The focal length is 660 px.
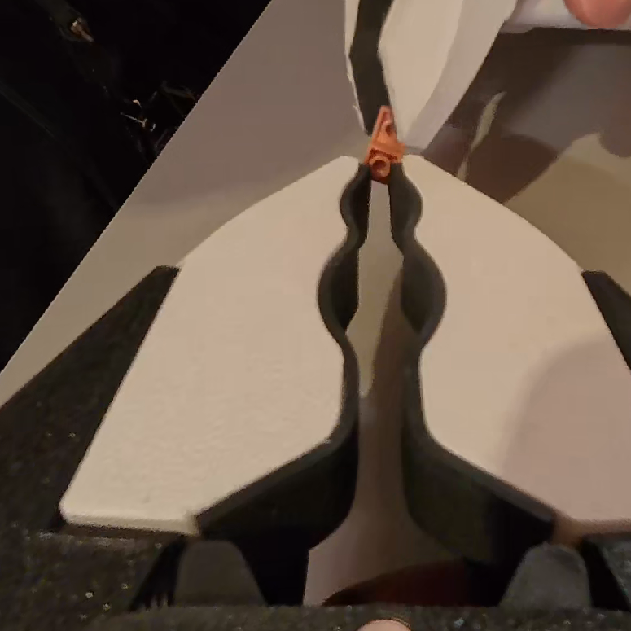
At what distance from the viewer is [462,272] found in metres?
0.093

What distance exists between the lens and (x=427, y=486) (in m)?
0.075

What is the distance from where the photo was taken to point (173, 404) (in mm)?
79

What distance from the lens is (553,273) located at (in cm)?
9.2

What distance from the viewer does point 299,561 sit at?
0.171 meters
